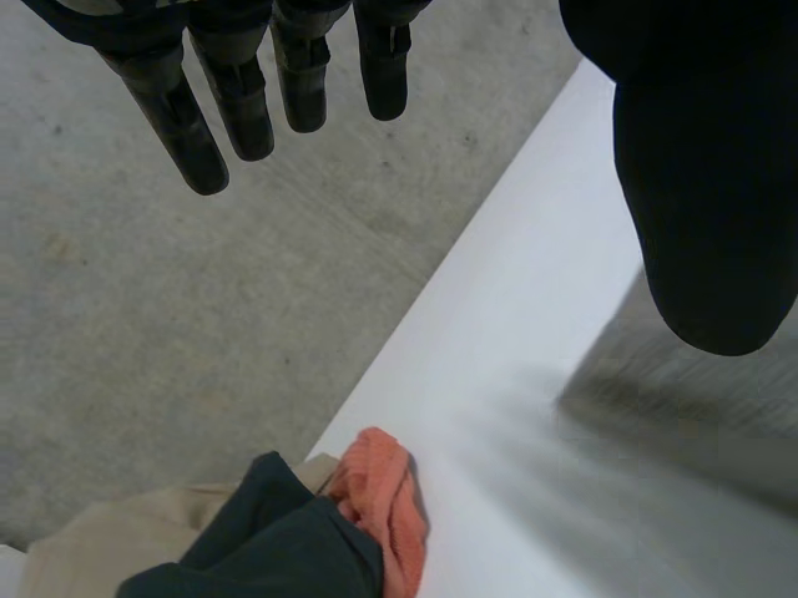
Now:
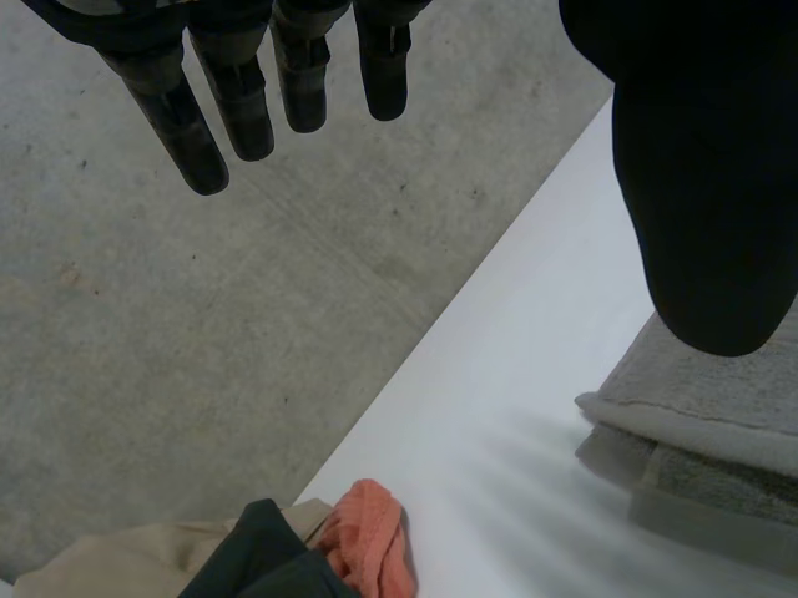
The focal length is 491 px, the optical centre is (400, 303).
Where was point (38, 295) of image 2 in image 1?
[25, 269]
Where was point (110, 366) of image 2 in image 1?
[106, 337]
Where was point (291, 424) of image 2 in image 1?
[294, 385]
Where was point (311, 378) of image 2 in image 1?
[311, 337]
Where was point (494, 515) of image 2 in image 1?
[502, 450]
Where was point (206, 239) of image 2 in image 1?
[192, 202]
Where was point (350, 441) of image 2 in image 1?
[355, 398]
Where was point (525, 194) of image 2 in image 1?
[519, 138]
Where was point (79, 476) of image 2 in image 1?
[86, 448]
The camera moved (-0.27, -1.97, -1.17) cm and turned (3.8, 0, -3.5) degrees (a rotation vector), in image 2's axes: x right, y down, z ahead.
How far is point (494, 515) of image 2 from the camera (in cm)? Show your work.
Same point in image 1: (502, 450)
Lens distortion: small
Without the rotation = (502, 450) rotated by (-3.8, 0, 3.5) degrees = (494, 492)
Disparity in y = 492 − 515 = -23 px
Pixels from centre = 492 − 303 = 189 px
Depth = (focal length × move down − pixels from centre × move ahead) ÷ disparity = (491 × (-1.97) − 189 × (-1.17)) ÷ (-23) = (-967.27 − (-221.13)) ÷ (-23) = -746.14 ÷ (-23) = 32.4 cm
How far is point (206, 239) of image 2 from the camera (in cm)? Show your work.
Same point in image 1: (192, 202)
Lens distortion: small
Without the rotation = (192, 202) rotated by (-3.8, 0, 3.5) degrees = (200, 223)
Disparity in y = 223 − 239 = -16 px
Pixels from centre = 223 − 303 = -80 px
Depth = (focal length × move down − pixels from centre × move ahead) ÷ disparity = (491 × (-1.97) − (-80) × (-1.17)) ÷ (-16) = (-967.27 − 93.6) ÷ (-16) = -1060.87 ÷ (-16) = 66.3 cm
